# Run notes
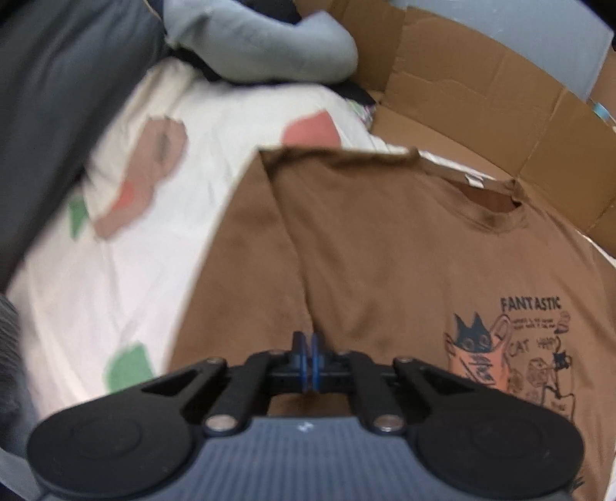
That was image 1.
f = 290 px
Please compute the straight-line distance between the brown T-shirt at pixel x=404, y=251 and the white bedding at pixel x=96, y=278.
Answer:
roughly 27.0 cm
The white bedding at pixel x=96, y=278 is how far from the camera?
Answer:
Estimated at 19.6 cm.
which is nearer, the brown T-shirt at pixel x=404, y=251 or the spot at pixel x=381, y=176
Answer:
The brown T-shirt at pixel x=404, y=251 sits closer.
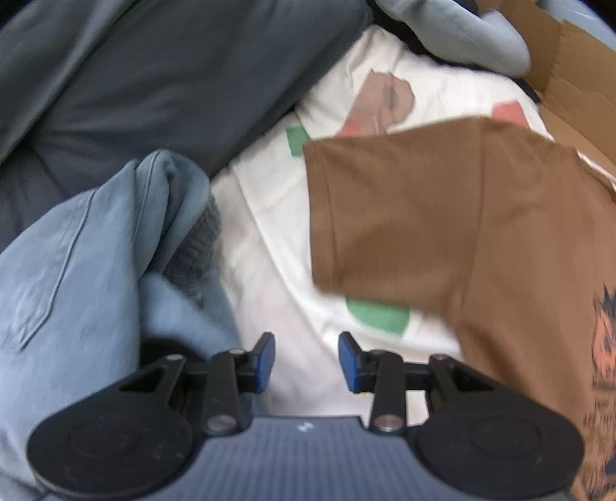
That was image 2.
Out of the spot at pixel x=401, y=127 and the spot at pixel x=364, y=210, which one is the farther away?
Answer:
The spot at pixel x=401, y=127 is further away.
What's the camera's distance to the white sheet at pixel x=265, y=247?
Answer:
It's 24.3 cm away.
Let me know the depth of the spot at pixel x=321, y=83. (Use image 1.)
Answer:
It's roughly 30.0 cm from the lens.
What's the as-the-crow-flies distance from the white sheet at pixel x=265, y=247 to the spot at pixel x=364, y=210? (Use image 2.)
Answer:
Straight line: 9.0 cm.
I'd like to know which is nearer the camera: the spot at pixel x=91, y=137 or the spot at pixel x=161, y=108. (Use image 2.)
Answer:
Closer: the spot at pixel x=91, y=137
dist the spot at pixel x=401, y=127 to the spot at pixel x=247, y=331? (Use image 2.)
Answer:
They're about 25.7 cm apart.
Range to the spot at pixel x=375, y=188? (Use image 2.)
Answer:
It's about 24.1 cm away.
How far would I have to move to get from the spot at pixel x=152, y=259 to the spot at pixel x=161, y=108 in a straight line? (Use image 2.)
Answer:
roughly 14.6 cm
